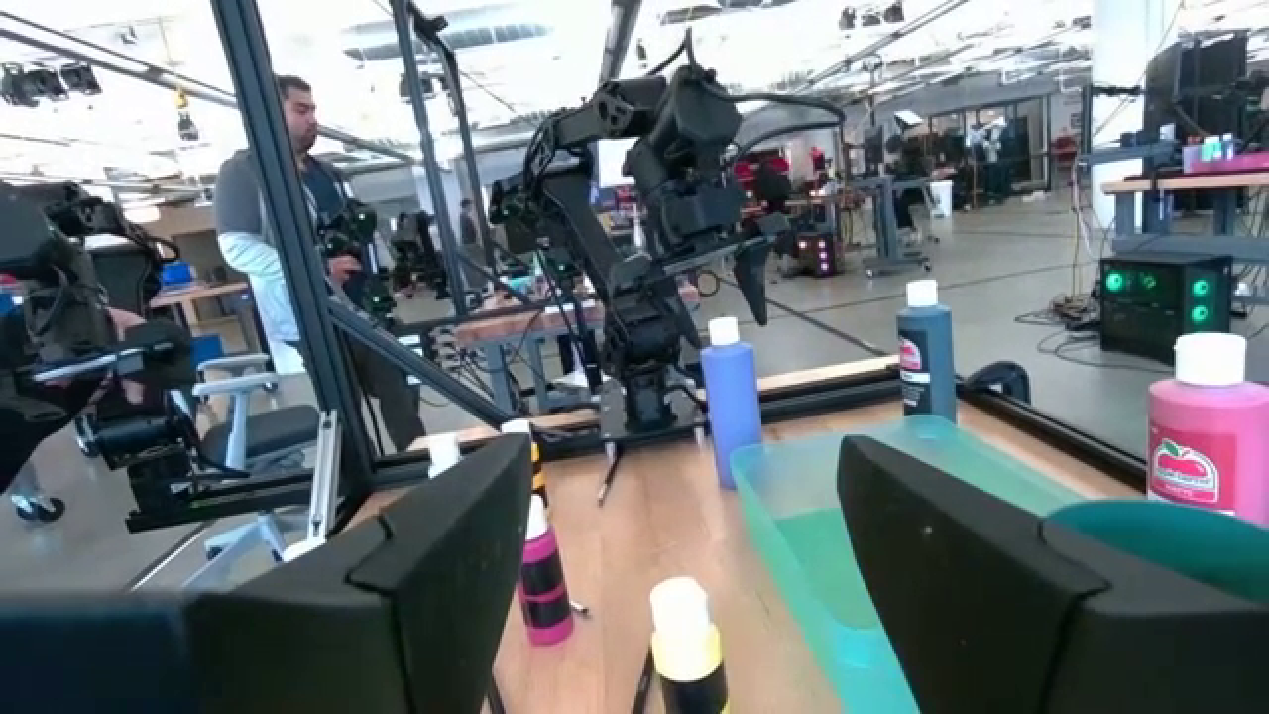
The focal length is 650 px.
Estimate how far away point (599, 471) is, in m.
0.728
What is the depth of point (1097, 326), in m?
3.453
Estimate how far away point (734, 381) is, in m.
0.586
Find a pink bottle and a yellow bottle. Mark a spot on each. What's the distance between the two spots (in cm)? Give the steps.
Pink bottle: at (1210, 407), depth ~ 32.8 cm
Yellow bottle: at (685, 633), depth ~ 30.1 cm
Gap across the image ~ 29.1 cm
Depth gap = 32.8 - 30.1 = 2.7 cm
Total distance = sqrt(gap across the image**2 + depth gap**2) = sqrt(29.1**2 + 2.7**2) = 29.2 cm
